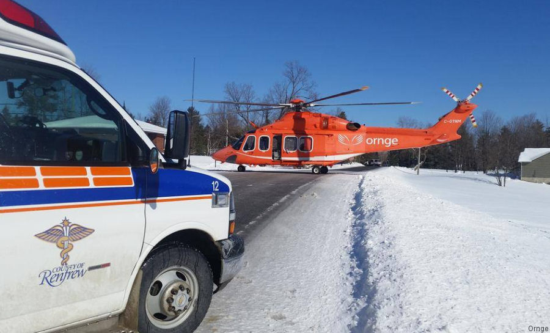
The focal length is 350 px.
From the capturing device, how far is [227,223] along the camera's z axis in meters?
3.27

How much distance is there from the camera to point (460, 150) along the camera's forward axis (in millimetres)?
73875

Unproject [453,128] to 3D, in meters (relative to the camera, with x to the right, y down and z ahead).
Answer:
(12.41, -2.67, 24.02)

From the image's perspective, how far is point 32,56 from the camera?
222cm

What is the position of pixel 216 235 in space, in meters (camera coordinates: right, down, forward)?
(-0.54, 0.63, 3.14)

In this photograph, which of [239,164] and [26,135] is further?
[239,164]

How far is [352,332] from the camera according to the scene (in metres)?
3.00

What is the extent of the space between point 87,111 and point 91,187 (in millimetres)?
633

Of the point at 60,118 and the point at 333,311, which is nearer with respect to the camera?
the point at 60,118

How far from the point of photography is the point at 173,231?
274 cm

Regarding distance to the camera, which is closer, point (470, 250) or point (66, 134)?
point (66, 134)

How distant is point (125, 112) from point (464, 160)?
81.9 meters

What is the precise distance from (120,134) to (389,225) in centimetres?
500

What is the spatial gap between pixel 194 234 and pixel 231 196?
0.54 meters

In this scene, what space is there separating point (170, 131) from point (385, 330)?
239cm

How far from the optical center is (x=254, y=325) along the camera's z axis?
316 centimetres

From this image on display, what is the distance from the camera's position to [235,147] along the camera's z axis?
2388cm

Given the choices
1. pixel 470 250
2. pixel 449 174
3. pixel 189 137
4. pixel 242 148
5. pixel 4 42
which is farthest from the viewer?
pixel 449 174

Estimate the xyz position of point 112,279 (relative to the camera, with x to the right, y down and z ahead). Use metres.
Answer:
(-1.12, 0.78, 2.40)

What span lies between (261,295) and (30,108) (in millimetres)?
2770

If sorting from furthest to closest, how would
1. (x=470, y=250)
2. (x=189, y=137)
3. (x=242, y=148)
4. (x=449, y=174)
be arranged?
(x=449, y=174), (x=242, y=148), (x=470, y=250), (x=189, y=137)

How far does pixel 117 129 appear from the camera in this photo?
257 cm

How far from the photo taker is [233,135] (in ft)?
164
